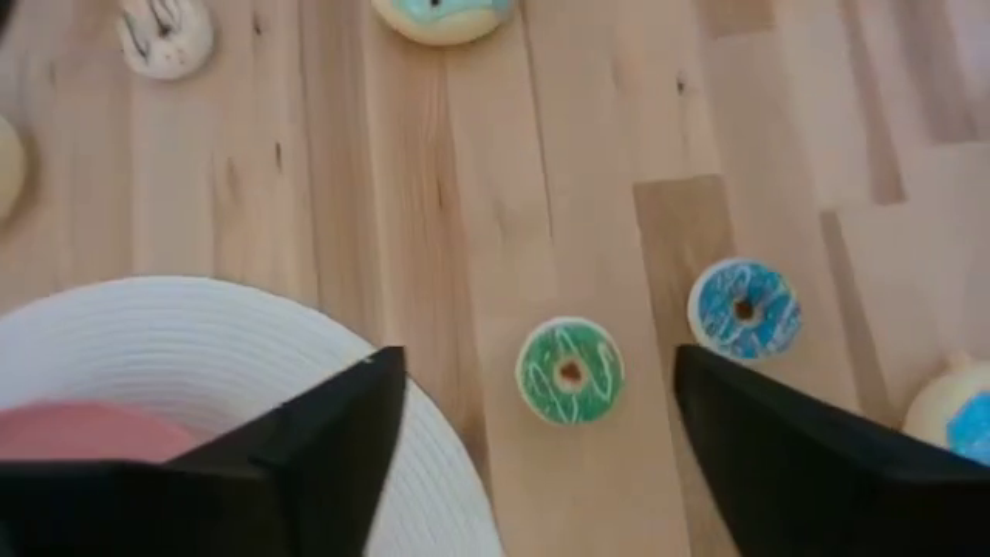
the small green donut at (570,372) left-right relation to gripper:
Right.
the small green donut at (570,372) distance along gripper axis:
0.103m.
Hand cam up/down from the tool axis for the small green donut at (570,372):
Down.
